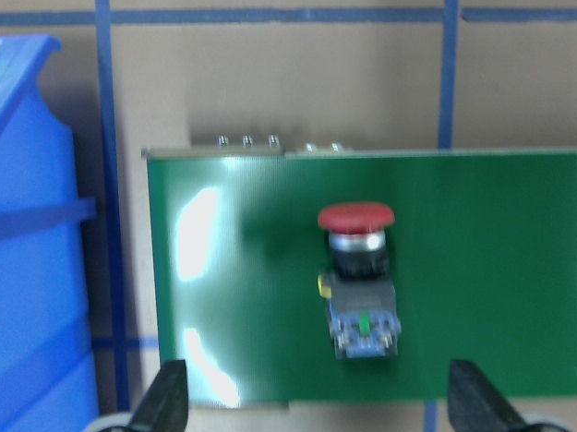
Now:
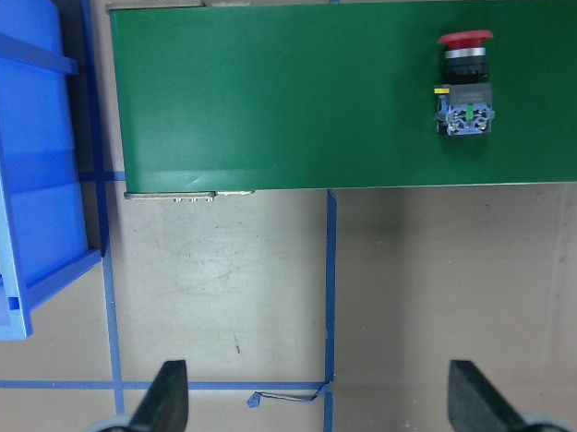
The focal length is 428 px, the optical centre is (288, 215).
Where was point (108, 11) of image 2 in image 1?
[146, 159]
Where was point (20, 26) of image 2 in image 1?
[19, 180]
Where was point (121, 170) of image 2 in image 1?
[150, 336]
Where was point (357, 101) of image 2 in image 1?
[495, 278]
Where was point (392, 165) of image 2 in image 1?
[543, 365]
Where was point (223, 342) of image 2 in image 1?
out of view
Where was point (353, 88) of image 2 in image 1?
[489, 260]
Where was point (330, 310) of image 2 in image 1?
out of view
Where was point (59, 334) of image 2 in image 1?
out of view
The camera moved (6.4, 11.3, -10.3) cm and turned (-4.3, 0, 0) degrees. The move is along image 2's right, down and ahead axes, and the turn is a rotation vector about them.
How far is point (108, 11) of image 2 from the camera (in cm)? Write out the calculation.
Match in image 1: (146, 159)
Lens distortion: small
With the camera's turn undone = (146, 159) rotated by (4.3, 0, 0) degrees = (144, 126)
Disparity in y = 126 - 11 = 115 px
Pixels from centre = 126 - 215 = -89 px
Depth = (focal length * move down - pixels from centre * move ahead) / disparity = (428 * 11.3 - (-89) * (-10.3)) / 115 = (4836.4 - 916.7) / 115 = 3919.7 / 115 = 34.1 cm
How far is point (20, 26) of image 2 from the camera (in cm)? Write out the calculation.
Match in image 1: (19, 180)
Lens distortion: small
With the camera's turn undone = (19, 180) rotated by (4.3, 0, 0) degrees = (17, 147)
Disparity in y = 147 - 26 = 121 px
Pixels from centre = 147 - 215 = -68 px
Depth = (focal length * move down - pixels from centre * move ahead) / disparity = (428 * 11.3 - (-68) * (-10.3)) / 121 = (4836.4 - 700.4) / 121 = 4136 / 121 = 34.2 cm
